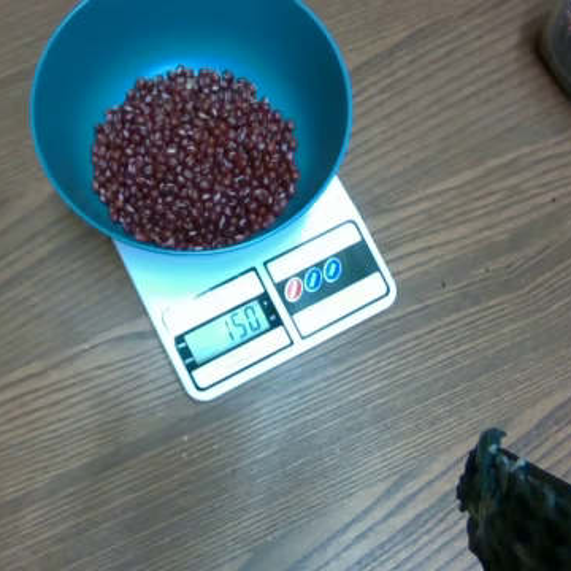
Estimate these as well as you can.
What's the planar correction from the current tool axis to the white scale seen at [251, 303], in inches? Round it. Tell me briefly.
You'd move 1 inch to the right and 3 inches down.
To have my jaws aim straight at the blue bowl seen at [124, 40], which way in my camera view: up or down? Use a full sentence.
In the camera picture, the vertical way to aim at the blue bowl is up.
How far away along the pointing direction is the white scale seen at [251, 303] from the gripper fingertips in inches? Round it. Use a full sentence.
Counting only the direction the gripper points, the white scale is ahead of the jaw tips by 9 inches.
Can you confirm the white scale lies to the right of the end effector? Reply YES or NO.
YES
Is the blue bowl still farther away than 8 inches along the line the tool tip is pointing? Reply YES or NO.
YES
